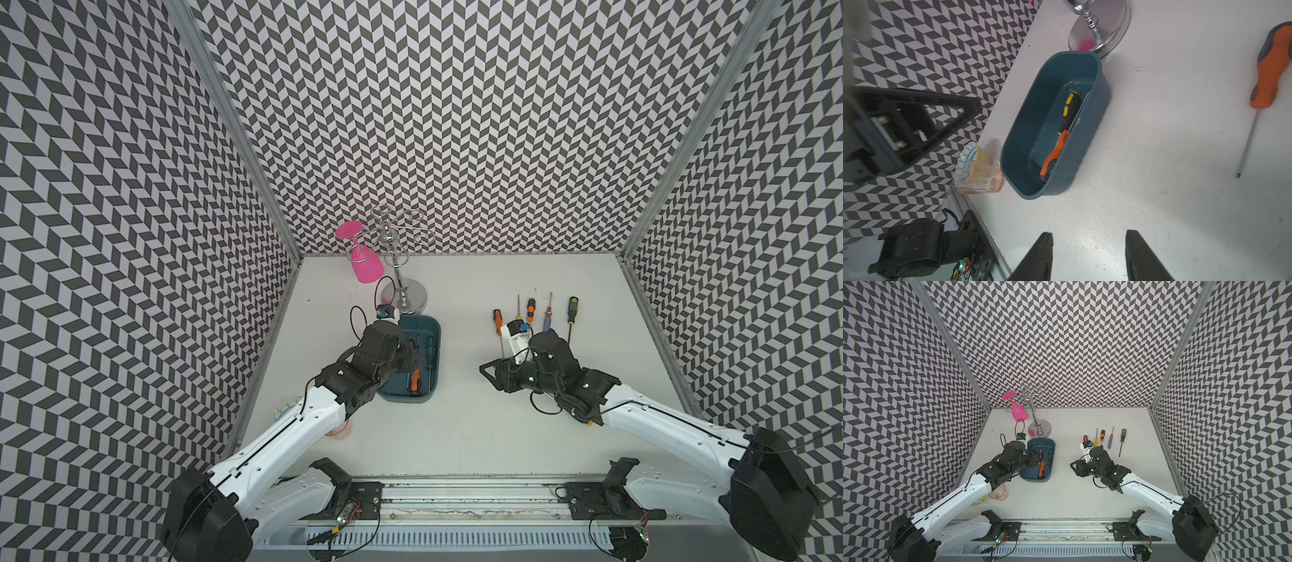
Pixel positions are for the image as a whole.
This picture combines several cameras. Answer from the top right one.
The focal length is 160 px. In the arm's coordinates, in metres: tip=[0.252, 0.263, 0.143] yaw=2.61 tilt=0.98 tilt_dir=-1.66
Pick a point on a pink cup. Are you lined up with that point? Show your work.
Pink cup: pixel (983, 180)
Going straight down, the gripper lands at: (1139, 227)
Error right in the image ~ -0.316 m
Error up in the image ~ 0.078 m
Image right, in the arm's axes = (cos(yaw), sin(yaw)) = (cos(2.61), sin(2.61)) = (-0.862, 0.507)
Image up, in the arm's axes = (-sin(yaw), cos(yaw)) = (-0.507, -0.862)
Move = error right * image right + error up * image up = -0.316 * (-0.862, 0.507) + 0.078 * (-0.507, -0.862) = (0.233, -0.227) m
Target = tip + move = (0.252, 0.263) + (0.233, -0.227) = (0.485, 0.036) m
Length of the move = sqrt(0.233**2 + (-0.227)**2) = 0.325 m
Lined up (within 0.02 m)? 0.325 >= 0.02, so no
